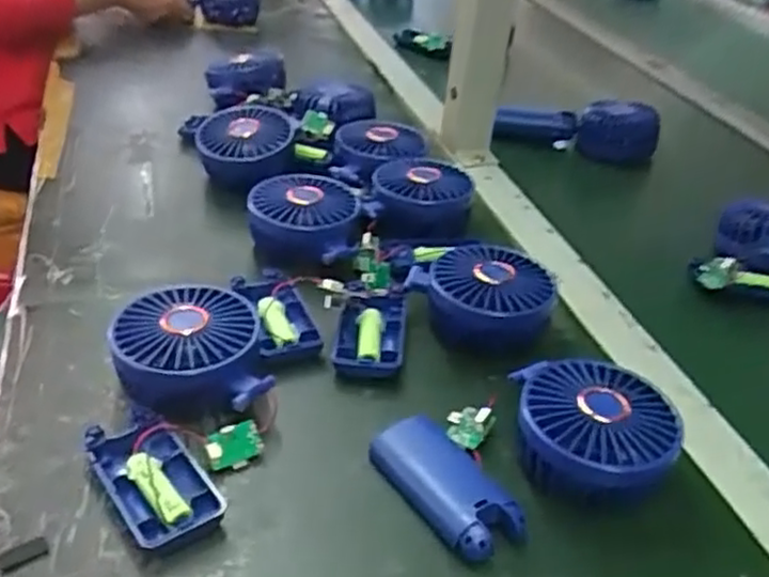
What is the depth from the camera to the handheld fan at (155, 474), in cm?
44.2
